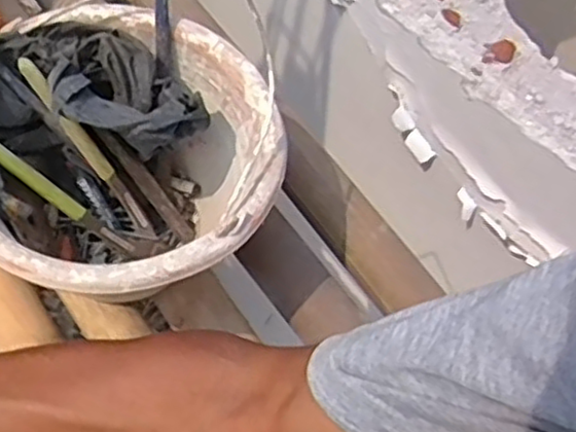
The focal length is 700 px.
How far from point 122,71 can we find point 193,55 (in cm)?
7.0

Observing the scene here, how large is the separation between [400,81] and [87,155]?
0.661 meters

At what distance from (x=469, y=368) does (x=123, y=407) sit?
160 mm

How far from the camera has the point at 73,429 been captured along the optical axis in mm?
315

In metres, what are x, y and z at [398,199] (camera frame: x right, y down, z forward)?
(0.192, -0.030, 1.273)

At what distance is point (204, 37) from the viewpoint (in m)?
0.572

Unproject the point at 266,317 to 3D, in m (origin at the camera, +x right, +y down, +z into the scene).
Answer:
(-0.019, 0.091, 0.636)

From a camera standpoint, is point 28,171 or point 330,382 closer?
point 330,382

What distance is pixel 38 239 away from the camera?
564 mm

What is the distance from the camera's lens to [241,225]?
49.2 cm

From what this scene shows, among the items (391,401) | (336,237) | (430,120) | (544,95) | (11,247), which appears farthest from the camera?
(430,120)

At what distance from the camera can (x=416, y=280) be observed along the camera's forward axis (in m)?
0.658

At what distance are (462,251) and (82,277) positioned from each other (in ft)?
2.821

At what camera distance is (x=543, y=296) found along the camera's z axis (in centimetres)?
25.0

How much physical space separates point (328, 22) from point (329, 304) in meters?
0.697

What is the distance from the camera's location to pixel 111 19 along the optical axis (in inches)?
22.47

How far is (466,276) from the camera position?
122.2 centimetres

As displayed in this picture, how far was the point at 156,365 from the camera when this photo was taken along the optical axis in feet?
1.068

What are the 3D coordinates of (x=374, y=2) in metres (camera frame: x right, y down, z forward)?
(0.128, -0.320, 1.081)

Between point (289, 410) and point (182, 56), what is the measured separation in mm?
382

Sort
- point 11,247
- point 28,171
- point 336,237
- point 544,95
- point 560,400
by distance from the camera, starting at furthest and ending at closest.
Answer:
point 544,95
point 336,237
point 28,171
point 11,247
point 560,400

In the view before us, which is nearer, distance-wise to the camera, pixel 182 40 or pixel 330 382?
pixel 330 382

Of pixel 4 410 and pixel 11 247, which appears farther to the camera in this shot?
pixel 11 247
